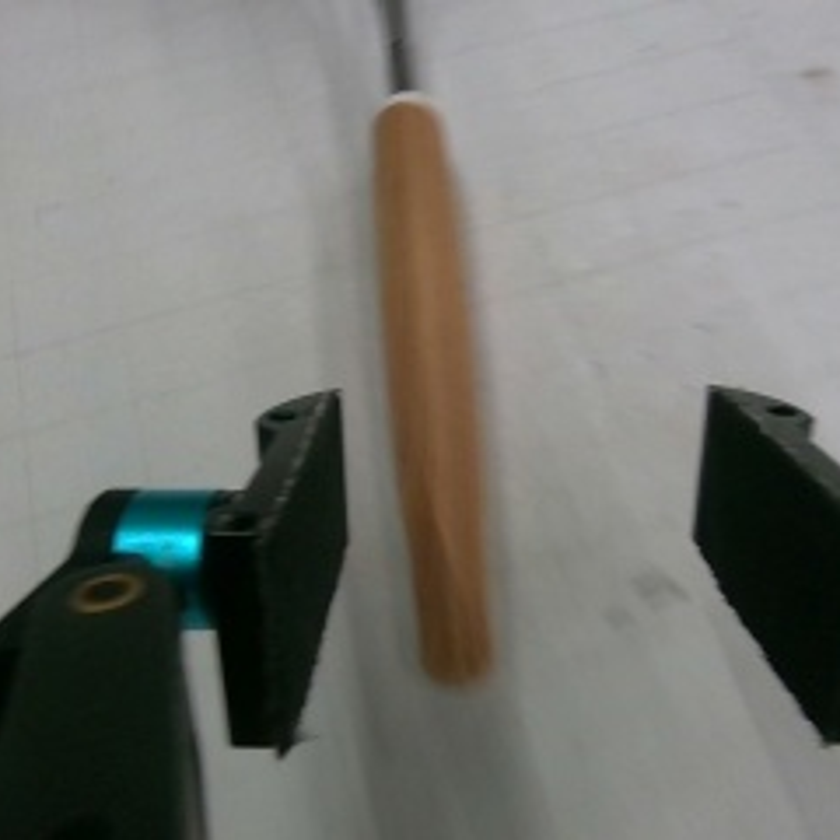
Question: I'm about to grab the handle at (432, 404). How wide is it (cm)? Digits only.
Answer: 1.6

Question: Checking: how far is the handle at (432, 404) from my camera right now (cm)? Digits only.
Answer: 13.8

